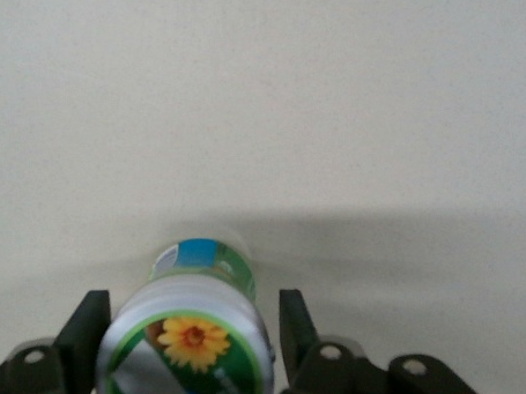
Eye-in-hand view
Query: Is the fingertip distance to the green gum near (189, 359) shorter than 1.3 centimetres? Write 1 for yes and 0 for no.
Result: 0
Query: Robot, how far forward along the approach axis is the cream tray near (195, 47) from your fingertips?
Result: Still 2.7 inches.
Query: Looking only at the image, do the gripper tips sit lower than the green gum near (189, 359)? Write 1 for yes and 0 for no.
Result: 0.
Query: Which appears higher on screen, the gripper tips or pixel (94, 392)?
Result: The gripper tips are higher in the picture.
